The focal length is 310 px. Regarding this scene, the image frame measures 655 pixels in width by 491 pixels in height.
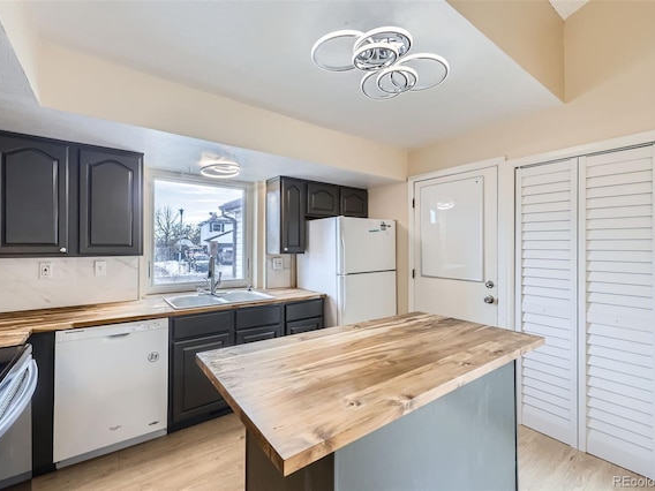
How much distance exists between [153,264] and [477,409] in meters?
2.67

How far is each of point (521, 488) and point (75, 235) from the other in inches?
124

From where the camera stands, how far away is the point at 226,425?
2380 millimetres

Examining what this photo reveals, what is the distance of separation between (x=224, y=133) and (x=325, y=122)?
862 mm

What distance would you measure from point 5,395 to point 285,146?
6.71 feet

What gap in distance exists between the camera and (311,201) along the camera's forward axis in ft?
10.8

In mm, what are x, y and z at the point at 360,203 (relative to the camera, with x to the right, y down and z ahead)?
(385, -499, 3724)

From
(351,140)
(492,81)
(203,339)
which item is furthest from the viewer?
(351,140)

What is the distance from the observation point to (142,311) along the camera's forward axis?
2161 mm

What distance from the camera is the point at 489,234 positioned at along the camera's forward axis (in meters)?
2.67

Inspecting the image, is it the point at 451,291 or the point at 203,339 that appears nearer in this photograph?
the point at 203,339

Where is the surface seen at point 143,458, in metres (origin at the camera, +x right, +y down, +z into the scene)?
(-1.19, 1.38, 1.99)

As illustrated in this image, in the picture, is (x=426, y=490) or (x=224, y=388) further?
(x=426, y=490)

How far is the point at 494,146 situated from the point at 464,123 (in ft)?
1.06

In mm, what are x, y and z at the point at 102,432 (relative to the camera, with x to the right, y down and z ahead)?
(-1426, 1183, 1941)

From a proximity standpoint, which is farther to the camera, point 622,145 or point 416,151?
point 416,151

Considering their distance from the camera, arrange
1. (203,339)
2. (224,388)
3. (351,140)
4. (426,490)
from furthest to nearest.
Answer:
(351,140), (203,339), (426,490), (224,388)

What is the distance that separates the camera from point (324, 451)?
2.33ft

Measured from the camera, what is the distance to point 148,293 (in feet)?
9.00

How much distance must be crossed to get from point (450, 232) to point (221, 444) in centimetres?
252

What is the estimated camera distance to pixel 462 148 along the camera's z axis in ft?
9.40

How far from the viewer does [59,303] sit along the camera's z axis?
2200mm

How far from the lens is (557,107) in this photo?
2305mm
